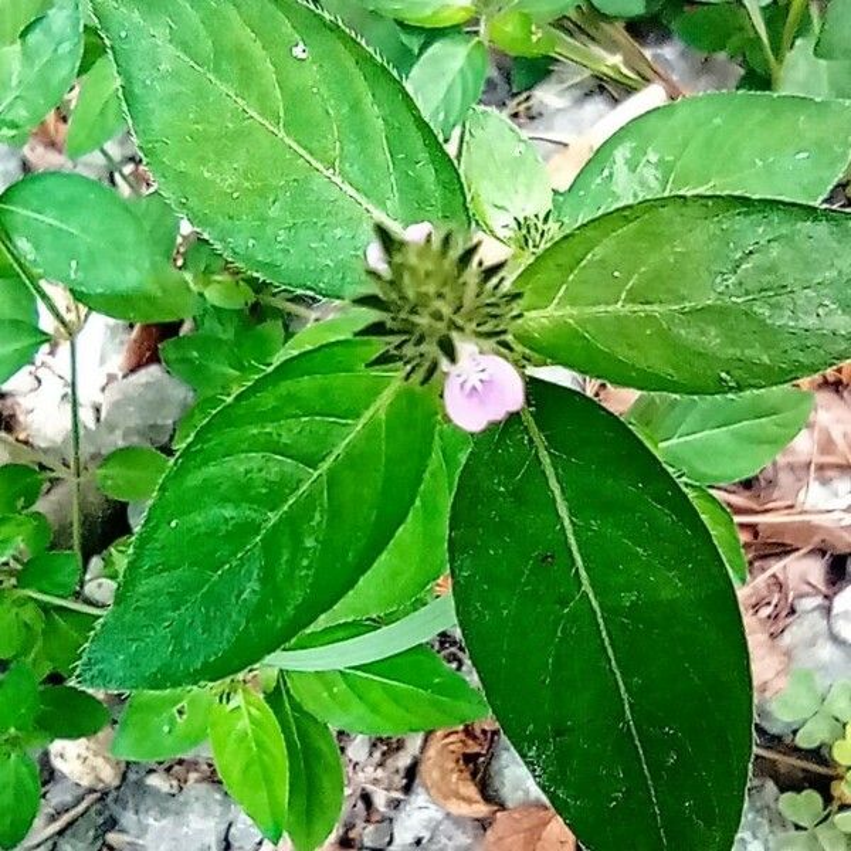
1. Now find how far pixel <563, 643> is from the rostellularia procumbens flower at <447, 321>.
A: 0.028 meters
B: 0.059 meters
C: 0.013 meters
A: 0.028 meters
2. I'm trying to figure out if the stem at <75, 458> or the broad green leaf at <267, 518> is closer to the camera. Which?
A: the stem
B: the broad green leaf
B: the broad green leaf
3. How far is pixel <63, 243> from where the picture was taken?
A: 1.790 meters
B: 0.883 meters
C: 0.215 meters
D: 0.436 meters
C: 0.215 meters
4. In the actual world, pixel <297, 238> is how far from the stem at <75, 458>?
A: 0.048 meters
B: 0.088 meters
B: 0.088 meters
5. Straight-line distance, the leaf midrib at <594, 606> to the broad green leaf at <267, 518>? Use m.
0.028 meters
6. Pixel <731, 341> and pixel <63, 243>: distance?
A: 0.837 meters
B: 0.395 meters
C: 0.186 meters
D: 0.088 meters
D: 0.088 meters
